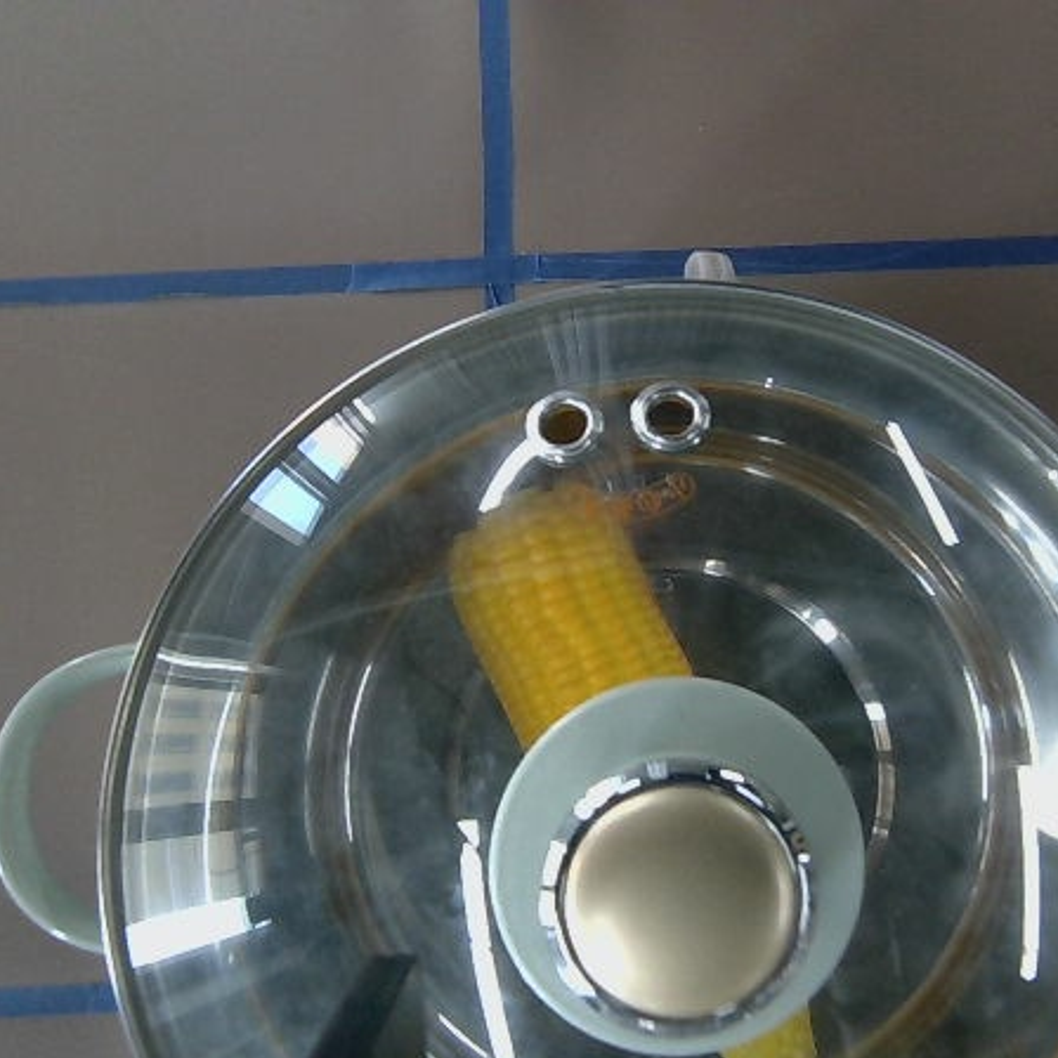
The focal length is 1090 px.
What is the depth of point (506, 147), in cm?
37.0
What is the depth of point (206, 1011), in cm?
22.8
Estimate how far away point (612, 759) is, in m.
0.174
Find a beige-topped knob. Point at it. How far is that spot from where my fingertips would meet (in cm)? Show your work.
Where the fingertips would meet: pixel (749, 969), depth: about 16.0 cm
Beige-topped knob: pixel (686, 896), depth: about 16.6 cm
Forward = object depth - fingertip depth = 16.6 - 16.0 = 0.6 cm
Right of the fingertips: about -0.9 cm
Down from the fingertips: about -0.9 cm
Straight-line distance = sqrt(forward^2 + right^2 + down^2) = sqrt(0.6^2 + (-0.9)^2 + (-0.9)^2) = 1.4 cm
